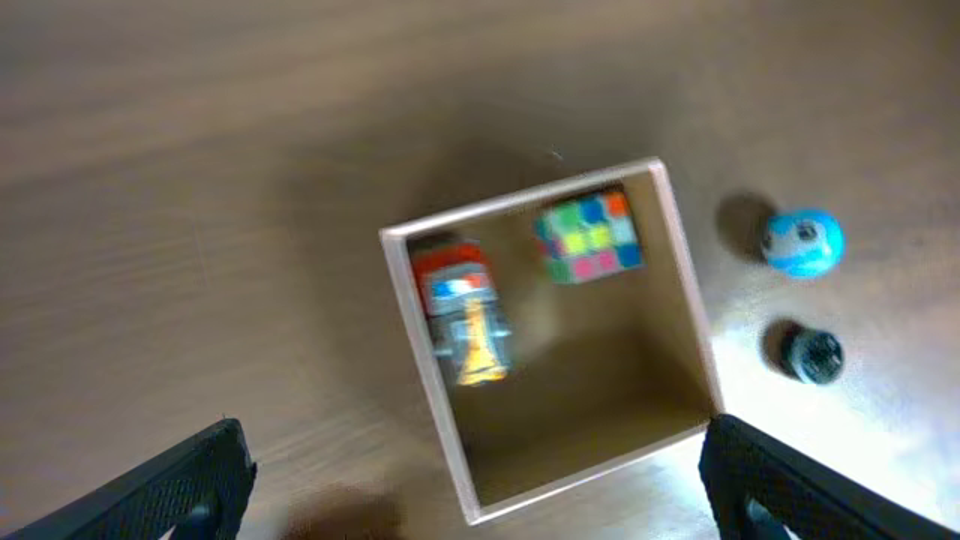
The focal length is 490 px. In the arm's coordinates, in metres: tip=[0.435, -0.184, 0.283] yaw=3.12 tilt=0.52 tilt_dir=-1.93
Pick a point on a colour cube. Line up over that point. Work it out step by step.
Colour cube: pixel (585, 227)
Spot straight below the gripper: (409, 326)
Offset right in the picture: about 0.125 m
Offset up in the picture: about 0.076 m
Picture right, in the arm's axes = (cos(yaw), sin(yaw)) = (cos(3.12), sin(3.12)) = (-1.000, 0.022)
Picture up, in the arm's axes = (-sin(yaw), cos(yaw)) = (-0.022, -1.000)
Move = offset right * picture right + offset up * picture up = 0.125 * (-1.000, 0.022) + 0.076 * (-0.022, -1.000) = (-0.127, -0.073) m
Target = tip + move = (0.435, -0.184) + (-0.127, -0.073) = (0.308, -0.257) m
Length of the move = sqrt((-0.127)^2 + (-0.073)^2) = 0.146 m
Already lined up (within 0.02 m)? 0.146 >= 0.02, so no
